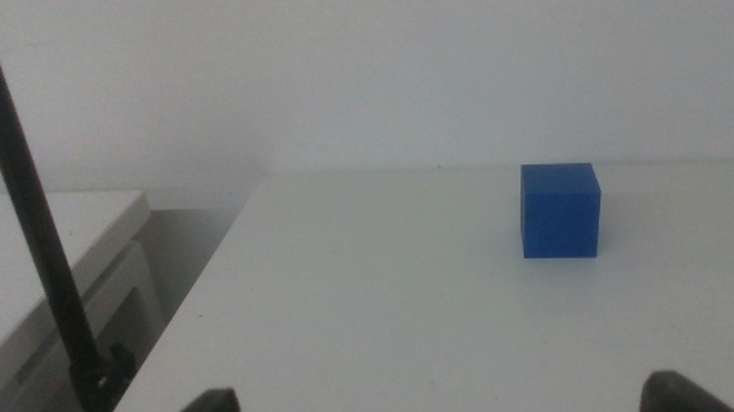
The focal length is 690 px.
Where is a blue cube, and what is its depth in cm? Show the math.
Location: (558, 185)
Opposite edges: (560, 165), (560, 257)
Size in pixels = 257 - 165 = 92 px
Physical size ≈ 6.4 cm
Depth = focal length × physical size / size in pixels = 690 × 6.4 / 92 = 48.0 cm
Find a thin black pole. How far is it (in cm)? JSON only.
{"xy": [9, 156], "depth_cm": 39.2}
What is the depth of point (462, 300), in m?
0.445
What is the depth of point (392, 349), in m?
0.404
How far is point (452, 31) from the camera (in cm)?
56.8
